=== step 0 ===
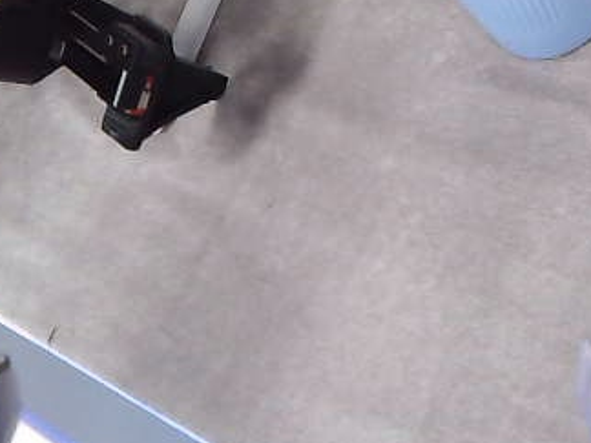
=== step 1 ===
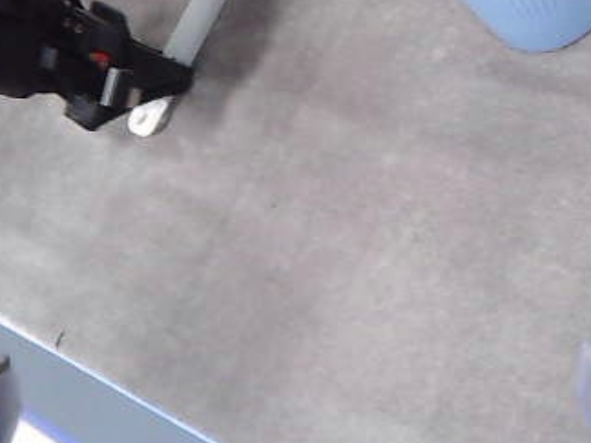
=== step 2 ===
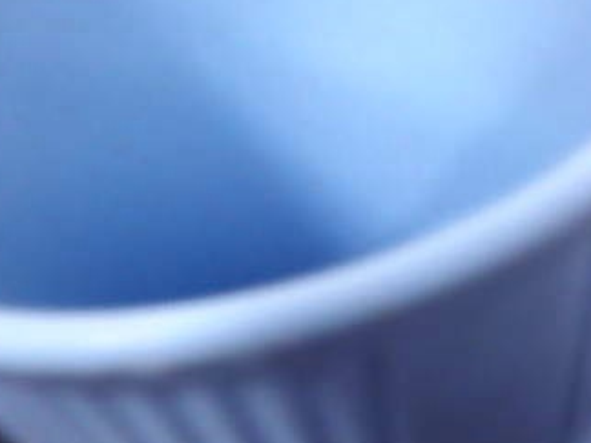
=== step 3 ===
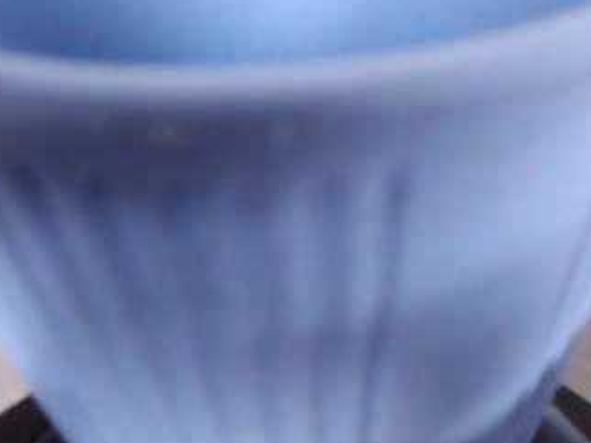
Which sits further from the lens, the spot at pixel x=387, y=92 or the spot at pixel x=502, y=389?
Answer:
spot at pixel x=502, y=389
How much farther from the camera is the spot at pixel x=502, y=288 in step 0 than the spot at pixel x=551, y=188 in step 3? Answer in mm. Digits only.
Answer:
292
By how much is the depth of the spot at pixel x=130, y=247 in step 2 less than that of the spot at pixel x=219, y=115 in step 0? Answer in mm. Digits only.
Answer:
343
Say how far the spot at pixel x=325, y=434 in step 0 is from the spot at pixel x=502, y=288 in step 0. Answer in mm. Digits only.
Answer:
103
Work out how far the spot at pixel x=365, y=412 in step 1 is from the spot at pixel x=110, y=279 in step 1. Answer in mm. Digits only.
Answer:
174
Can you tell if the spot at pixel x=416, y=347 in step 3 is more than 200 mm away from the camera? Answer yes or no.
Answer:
No.
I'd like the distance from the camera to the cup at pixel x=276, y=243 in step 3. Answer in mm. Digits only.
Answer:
60
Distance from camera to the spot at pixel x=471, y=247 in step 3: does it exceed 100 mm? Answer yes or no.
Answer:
No.
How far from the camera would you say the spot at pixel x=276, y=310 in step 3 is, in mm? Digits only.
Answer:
66
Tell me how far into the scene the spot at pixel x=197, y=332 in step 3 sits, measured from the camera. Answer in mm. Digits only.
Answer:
67
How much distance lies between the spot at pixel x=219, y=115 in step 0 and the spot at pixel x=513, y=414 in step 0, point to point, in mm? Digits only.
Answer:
228
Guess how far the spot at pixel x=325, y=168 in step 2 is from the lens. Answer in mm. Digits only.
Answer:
134
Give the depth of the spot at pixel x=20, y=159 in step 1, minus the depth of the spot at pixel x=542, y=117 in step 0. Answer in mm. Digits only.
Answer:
157
